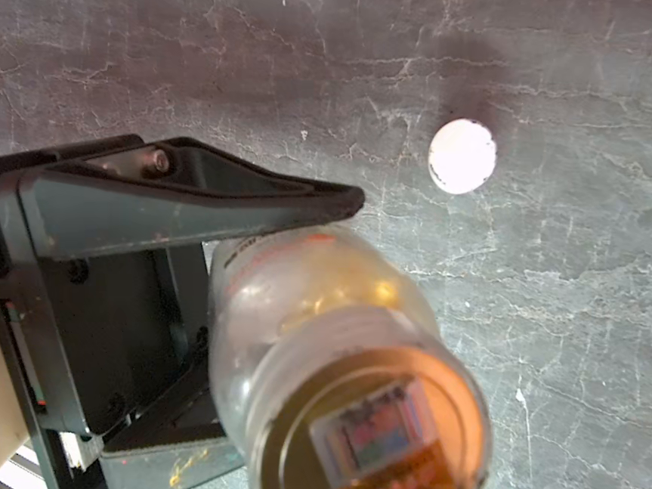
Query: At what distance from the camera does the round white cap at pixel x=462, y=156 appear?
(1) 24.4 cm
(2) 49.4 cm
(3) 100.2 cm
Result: 1
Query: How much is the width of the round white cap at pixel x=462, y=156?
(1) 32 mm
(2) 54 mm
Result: 1
